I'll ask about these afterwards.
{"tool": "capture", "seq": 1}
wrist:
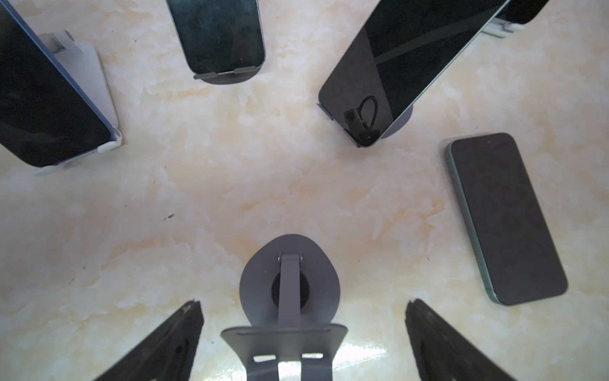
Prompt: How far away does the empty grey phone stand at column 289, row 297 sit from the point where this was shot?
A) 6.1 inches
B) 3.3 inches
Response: A

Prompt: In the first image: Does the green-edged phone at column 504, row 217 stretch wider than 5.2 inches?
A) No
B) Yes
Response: A

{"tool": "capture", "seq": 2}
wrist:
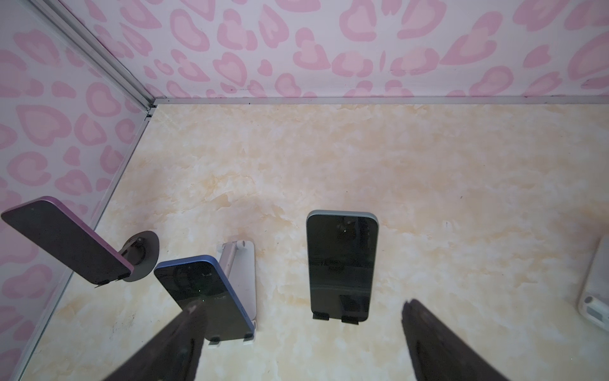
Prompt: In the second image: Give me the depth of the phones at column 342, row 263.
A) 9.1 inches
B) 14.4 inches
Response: A

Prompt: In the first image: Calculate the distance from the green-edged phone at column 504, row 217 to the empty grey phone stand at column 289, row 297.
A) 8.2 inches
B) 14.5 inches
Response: A

